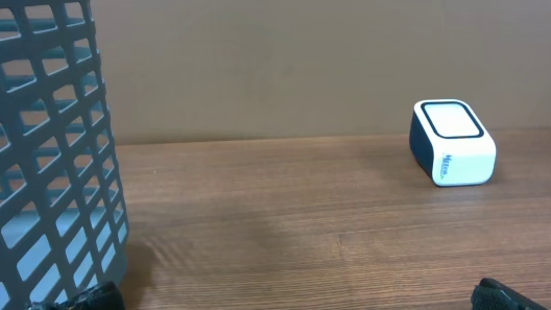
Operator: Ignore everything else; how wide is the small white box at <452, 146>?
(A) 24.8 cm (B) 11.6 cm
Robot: (B)
